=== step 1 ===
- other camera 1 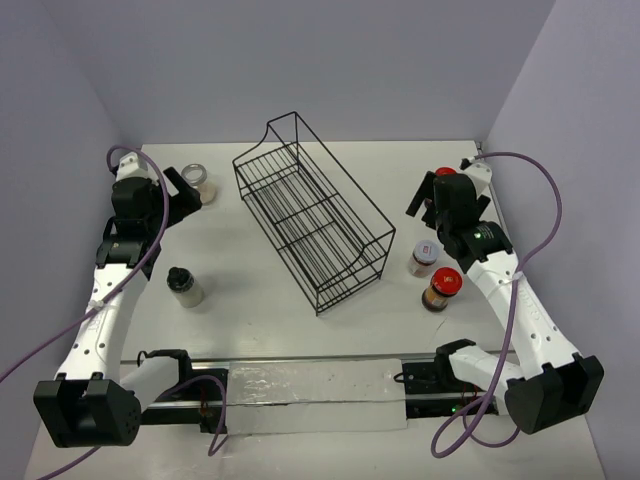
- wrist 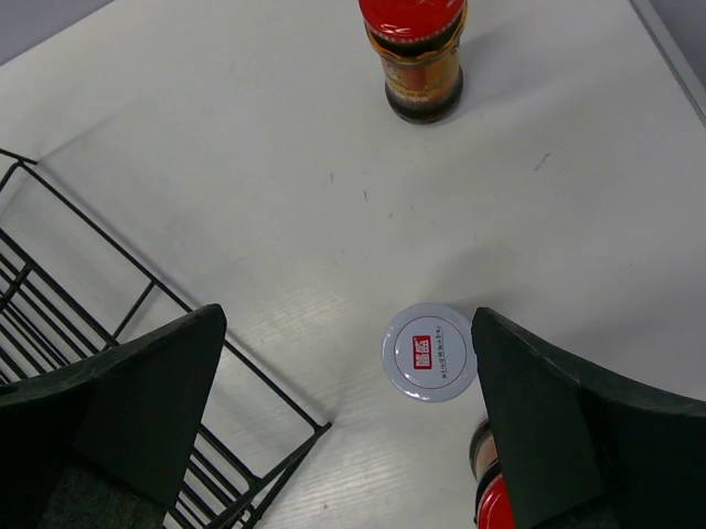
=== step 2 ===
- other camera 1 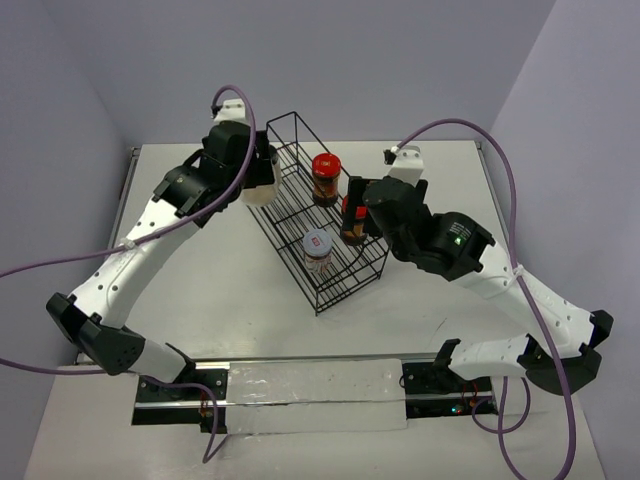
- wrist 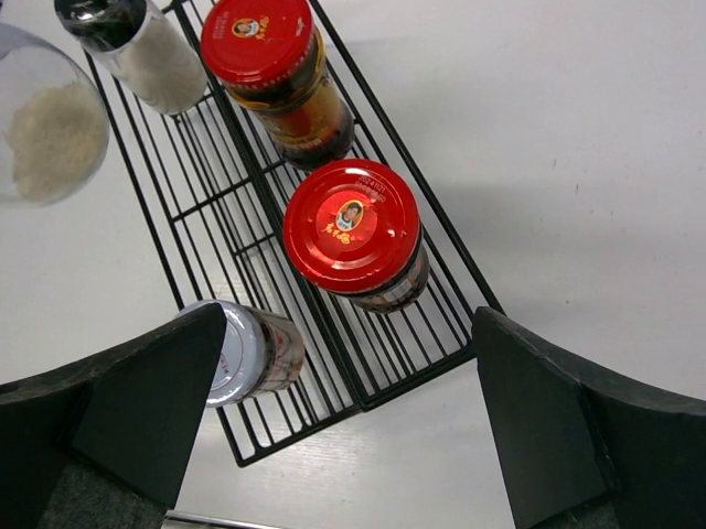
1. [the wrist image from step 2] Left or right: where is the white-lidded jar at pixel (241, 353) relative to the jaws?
left
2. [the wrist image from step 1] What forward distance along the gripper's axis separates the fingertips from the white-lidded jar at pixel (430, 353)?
48 mm
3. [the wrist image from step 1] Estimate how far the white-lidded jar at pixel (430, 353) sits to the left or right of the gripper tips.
47 mm to the right
